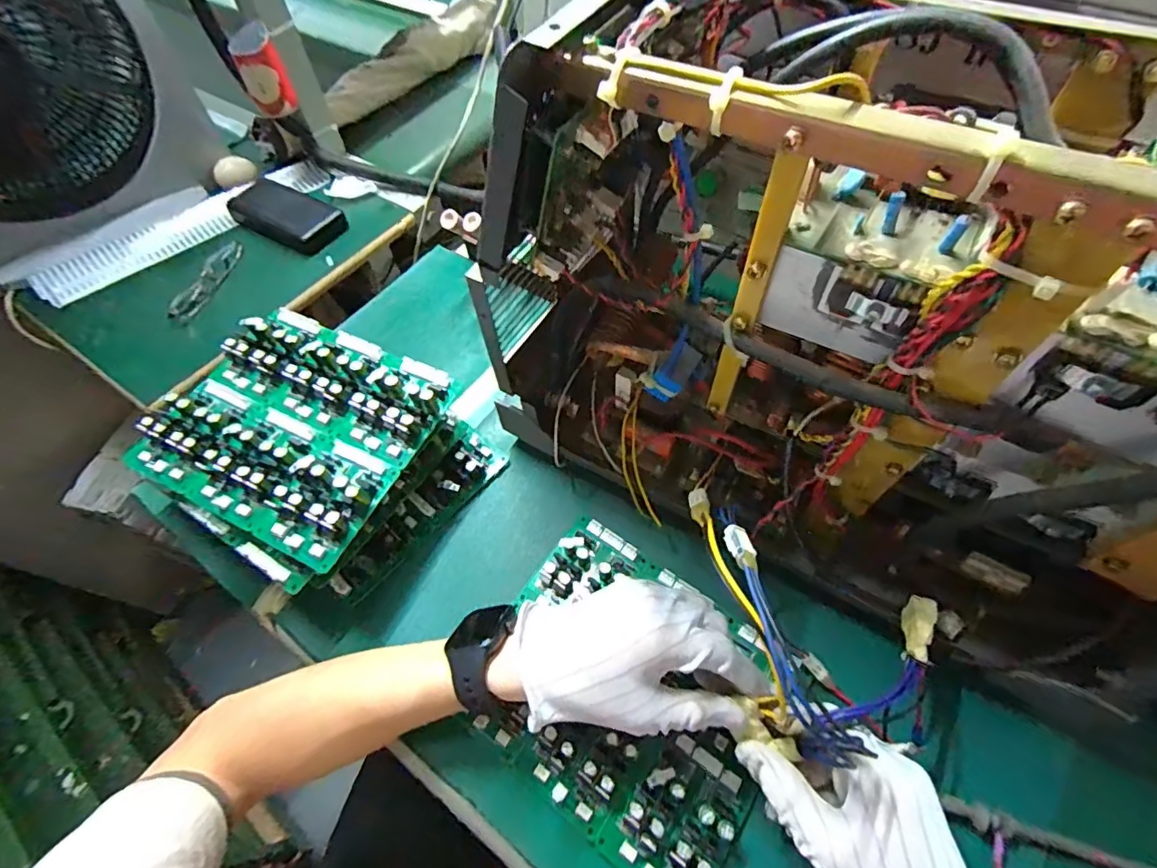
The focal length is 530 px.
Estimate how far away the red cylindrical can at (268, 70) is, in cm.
65.2
